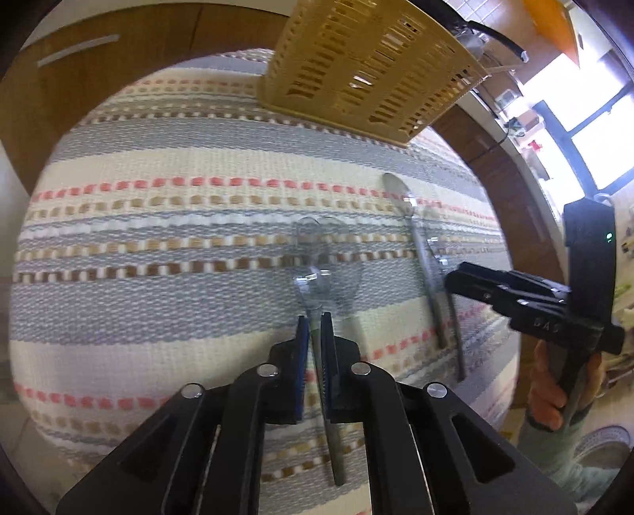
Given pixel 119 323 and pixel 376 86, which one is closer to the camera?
pixel 119 323

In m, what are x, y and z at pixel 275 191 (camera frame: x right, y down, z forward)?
(-0.028, -0.048, 0.157)

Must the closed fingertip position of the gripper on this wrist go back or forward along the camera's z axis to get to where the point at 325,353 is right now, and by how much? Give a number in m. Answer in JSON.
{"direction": "back", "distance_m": 0.037}

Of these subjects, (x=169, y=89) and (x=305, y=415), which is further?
(x=169, y=89)

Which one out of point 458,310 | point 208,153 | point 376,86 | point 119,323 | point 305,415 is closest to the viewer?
point 119,323

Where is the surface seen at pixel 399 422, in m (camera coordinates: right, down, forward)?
(0.022, 0.043, 0.053)

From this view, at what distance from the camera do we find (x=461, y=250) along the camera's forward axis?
24.5 cm

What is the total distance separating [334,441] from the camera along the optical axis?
118 millimetres

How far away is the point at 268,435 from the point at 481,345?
23.3cm

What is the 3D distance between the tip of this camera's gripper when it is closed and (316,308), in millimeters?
15

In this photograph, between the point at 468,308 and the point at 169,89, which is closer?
the point at 169,89

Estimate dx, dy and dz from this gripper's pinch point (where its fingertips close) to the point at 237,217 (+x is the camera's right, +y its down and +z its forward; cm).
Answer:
(-4.7, -6.2, 0.9)

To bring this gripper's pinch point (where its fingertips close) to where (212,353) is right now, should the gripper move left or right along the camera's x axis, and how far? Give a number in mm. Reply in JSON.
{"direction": "left", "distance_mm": 52}

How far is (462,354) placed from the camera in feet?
0.63

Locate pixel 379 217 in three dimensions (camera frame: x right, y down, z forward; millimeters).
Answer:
(52, -37, 195)

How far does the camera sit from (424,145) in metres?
0.29

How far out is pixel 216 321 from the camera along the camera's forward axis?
0.12 metres

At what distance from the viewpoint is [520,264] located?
76.6cm

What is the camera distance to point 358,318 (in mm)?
154

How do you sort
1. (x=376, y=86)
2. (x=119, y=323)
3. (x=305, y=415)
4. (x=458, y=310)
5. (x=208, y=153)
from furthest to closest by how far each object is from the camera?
(x=458, y=310), (x=376, y=86), (x=208, y=153), (x=305, y=415), (x=119, y=323)

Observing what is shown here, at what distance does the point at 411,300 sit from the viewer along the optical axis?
181 mm

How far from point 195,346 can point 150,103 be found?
7.48 inches

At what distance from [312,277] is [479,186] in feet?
1.30

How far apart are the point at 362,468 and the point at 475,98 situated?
2.151 feet

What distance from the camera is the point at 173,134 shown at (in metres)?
0.14

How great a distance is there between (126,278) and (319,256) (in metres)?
0.12

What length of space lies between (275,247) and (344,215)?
0.201ft
